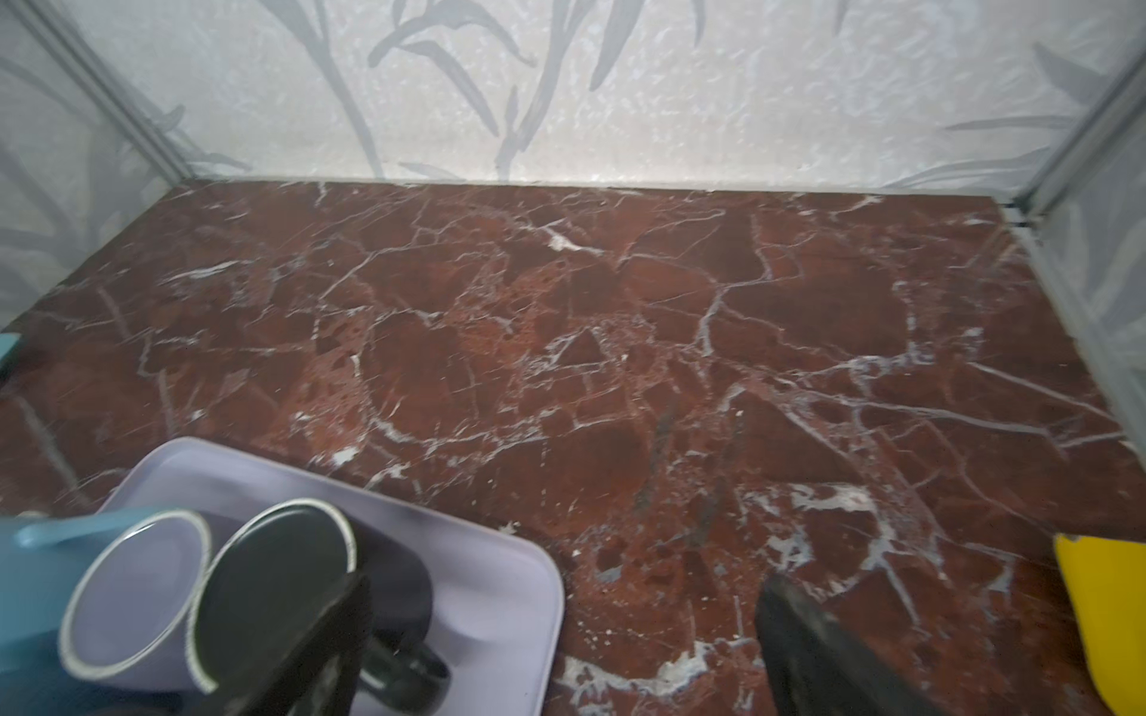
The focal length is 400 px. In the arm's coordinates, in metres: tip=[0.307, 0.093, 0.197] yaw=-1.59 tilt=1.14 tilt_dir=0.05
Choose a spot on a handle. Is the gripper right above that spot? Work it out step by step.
Handle: at (403, 675)
Going straight down, the gripper lands at: (600, 656)
Gap right in the picture ≈ -0.085 m
Gap up in the picture ≈ -0.010 m
Picture right, in the arm's axes = (cos(yaw), sin(yaw)) = (cos(-1.59), sin(-1.59)) = (-0.019, -1.000)
Picture up, in the arm's axes = (-sin(yaw), cos(yaw)) = (1.000, -0.019)
Move = gap right · picture right + gap up · picture up = -0.085 · (-0.019, -1.000) + (-0.010) · (1.000, -0.019) = (-0.008, 0.085) m
Target = tip + move = (0.307, 0.093) + (-0.008, 0.085) = (0.299, 0.178) m
Distance to move = √((-0.008)² + 0.085²) = 0.085 m
Lined up (within 0.02 m)? 0.085 ≥ 0.02, so no
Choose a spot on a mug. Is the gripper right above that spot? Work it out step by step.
Mug: at (300, 545)
Going straight down, the gripper lands at: (600, 656)
Gap right in the picture ≈ -0.141 m
Gap up in the picture ≈ 0.039 m
Picture right, in the arm's axes = (cos(yaw), sin(yaw)) = (cos(-1.59), sin(-1.59)) = (-0.019, -1.000)
Picture up, in the arm's axes = (-sin(yaw), cos(yaw)) = (1.000, -0.019)
Move = gap right · picture right + gap up · picture up = -0.141 · (-0.019, -1.000) + 0.039 · (1.000, -0.019) = (0.042, 0.140) m
Target = tip + move = (0.307, 0.093) + (0.042, 0.140) = (0.349, 0.233) m
Distance to move = √(0.042² + 0.140²) = 0.146 m
Lined up (within 0.02 m)? 0.146 ≥ 0.02, so no
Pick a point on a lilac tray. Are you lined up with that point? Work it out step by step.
Lilac tray: at (499, 592)
Going straight down, the gripper lands at: (600, 656)
Gap right in the picture ≈ -0.063 m
Gap up in the picture ≈ 0.034 m
Picture right, in the arm's axes = (cos(yaw), sin(yaw)) = (cos(-1.59), sin(-1.59)) = (-0.019, -1.000)
Picture up, in the arm's axes = (-sin(yaw), cos(yaw)) = (1.000, -0.019)
Move = gap right · picture right + gap up · picture up = -0.063 · (-0.019, -1.000) + 0.034 · (1.000, -0.019) = (0.035, 0.062) m
Target = tip + move = (0.307, 0.093) + (0.035, 0.062) = (0.342, 0.155) m
Distance to move = √(0.035² + 0.062²) = 0.071 m
Lined up (within 0.02 m)? 0.071 ≥ 0.02, so no
